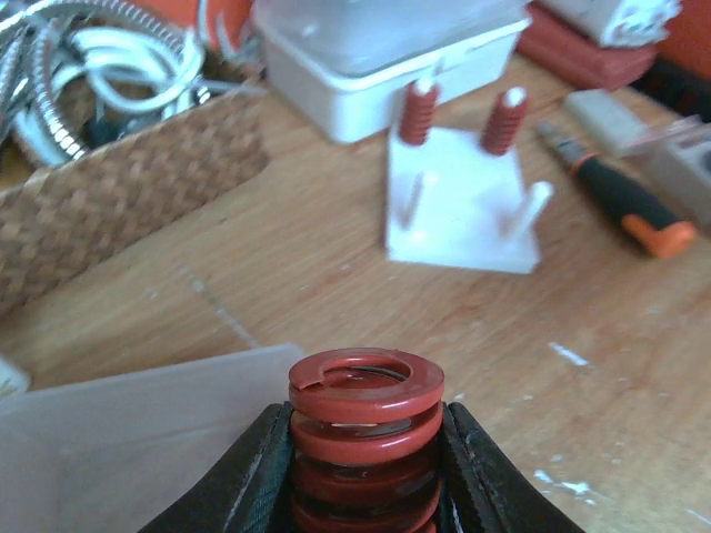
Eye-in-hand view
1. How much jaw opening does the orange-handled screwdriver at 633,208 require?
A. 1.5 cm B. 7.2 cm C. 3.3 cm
C
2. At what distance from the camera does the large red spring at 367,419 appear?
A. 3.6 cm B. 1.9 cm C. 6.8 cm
C
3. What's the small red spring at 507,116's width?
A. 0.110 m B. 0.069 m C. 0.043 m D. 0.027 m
D
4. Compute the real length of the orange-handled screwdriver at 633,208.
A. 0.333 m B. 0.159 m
B
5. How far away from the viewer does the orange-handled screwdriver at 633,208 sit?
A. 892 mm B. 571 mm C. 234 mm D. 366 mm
D
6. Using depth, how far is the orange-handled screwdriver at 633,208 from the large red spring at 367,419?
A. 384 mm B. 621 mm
A
